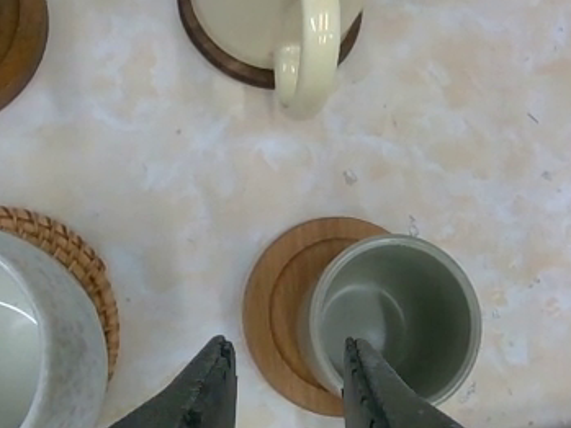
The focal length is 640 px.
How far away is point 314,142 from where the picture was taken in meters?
0.308

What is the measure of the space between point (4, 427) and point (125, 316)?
0.064 metres

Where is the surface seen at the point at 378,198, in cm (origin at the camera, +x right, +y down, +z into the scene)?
(4.4, -0.7, 30.7)

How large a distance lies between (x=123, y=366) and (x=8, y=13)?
0.535 feet

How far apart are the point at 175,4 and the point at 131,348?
164mm

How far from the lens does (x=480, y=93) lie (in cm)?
33.1

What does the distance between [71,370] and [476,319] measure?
5.70 inches

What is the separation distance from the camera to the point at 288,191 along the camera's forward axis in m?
0.300

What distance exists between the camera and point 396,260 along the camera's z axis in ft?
0.821

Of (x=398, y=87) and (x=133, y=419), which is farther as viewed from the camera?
(x=398, y=87)

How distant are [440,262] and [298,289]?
0.069 metres

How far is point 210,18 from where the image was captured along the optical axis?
0.290 meters

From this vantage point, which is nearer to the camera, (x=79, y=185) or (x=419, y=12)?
(x=79, y=185)

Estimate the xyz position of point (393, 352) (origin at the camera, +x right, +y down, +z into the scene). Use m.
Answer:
(0.048, 0.062, 0.280)

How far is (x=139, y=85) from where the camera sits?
0.300m

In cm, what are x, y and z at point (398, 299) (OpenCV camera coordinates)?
(4.9, 3.8, 27.7)

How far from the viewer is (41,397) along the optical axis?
173 mm

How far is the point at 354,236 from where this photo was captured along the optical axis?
0.294 m

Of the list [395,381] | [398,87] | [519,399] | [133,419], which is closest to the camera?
[133,419]

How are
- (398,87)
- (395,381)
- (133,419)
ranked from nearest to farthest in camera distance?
(133,419) → (395,381) → (398,87)

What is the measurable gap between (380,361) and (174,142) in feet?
0.628

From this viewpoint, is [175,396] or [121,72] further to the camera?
[121,72]

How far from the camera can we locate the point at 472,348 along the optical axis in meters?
0.234
